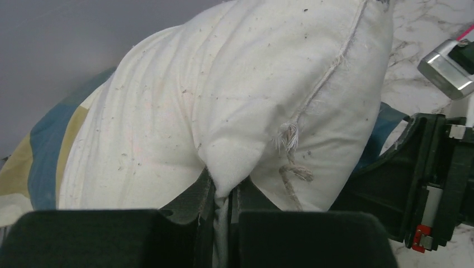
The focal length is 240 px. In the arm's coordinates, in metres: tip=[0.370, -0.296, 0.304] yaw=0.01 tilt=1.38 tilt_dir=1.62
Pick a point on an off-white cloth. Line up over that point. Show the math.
Off-white cloth: pixel (260, 75)
Spot straight below the gripper: (227, 167)
Gap right in the picture ≈ 0.026 m
Gap up in the picture ≈ 0.037 m
Picture right, in the arm's axes = (cos(yaw), sin(yaw)) = (cos(0.01), sin(0.01)) = (1.000, 0.010)
Picture up, in the arm's axes = (-sin(yaw), cos(yaw)) = (-0.010, 1.000)
Move = gap right × picture right + gap up × picture up = 0.026 × (1.000, 0.010) + 0.037 × (-0.010, 1.000) = (0.026, 0.037) m
Goal = tip + move = (0.370, -0.296) + (0.026, 0.037) = (0.396, -0.259) m
Length of the move = √(0.026² + 0.037²) = 0.045 m
Lined up before the move (within 0.02 m)? 0.045 ≥ 0.02, so no
